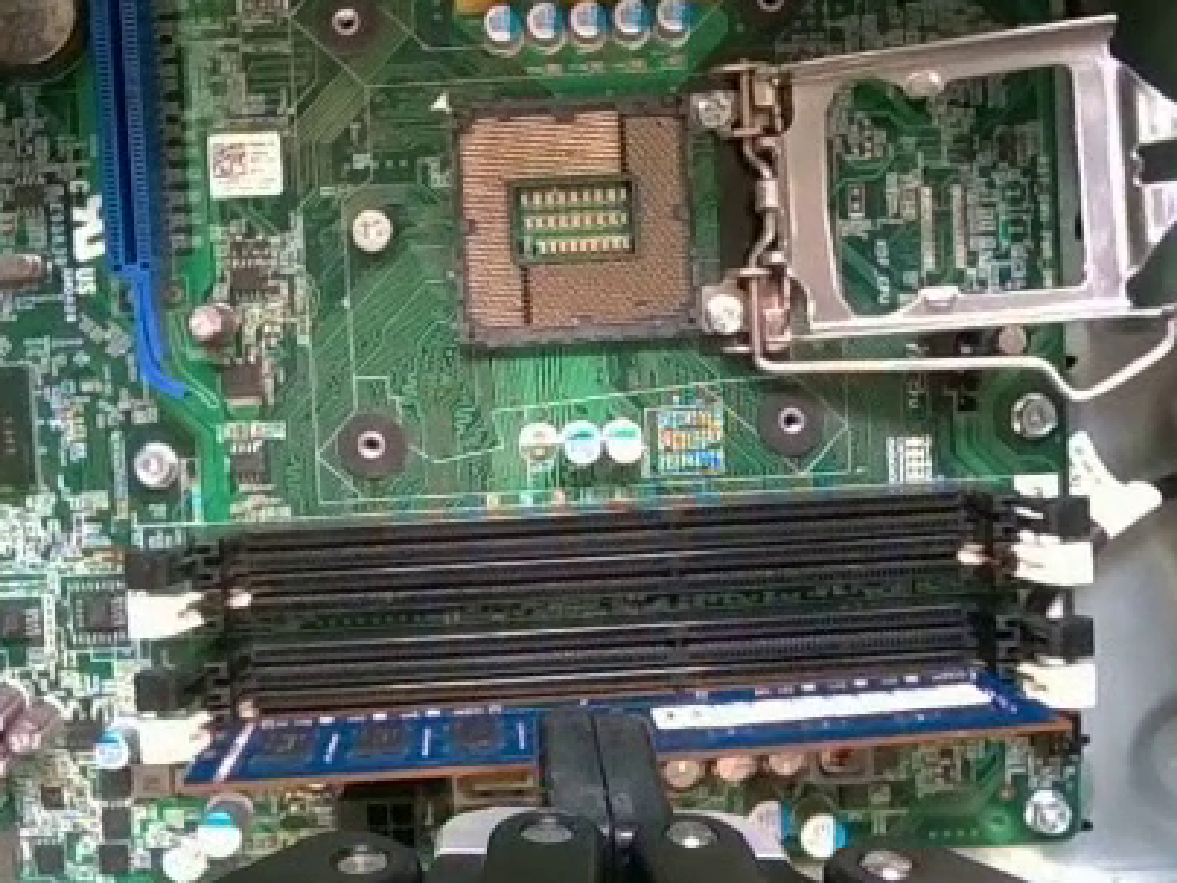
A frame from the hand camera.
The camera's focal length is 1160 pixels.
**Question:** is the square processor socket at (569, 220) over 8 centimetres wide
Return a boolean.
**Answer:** False

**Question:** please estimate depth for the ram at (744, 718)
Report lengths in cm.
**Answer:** The camera sees the ram at (744, 718) at a depth of 18.1 centimetres.

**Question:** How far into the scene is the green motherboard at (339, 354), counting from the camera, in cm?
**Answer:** In this image, the depth of the green motherboard at (339, 354) is roughly 20.6 centimetres.

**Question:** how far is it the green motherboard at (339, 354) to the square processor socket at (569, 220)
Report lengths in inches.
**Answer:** Going straight from the green motherboard at (339, 354) to the square processor socket at (569, 220) covers 1.9 inches.

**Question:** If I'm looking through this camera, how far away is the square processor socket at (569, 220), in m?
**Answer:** From where the picture was taken, the square processor socket at (569, 220) is about 0.204 metres away.

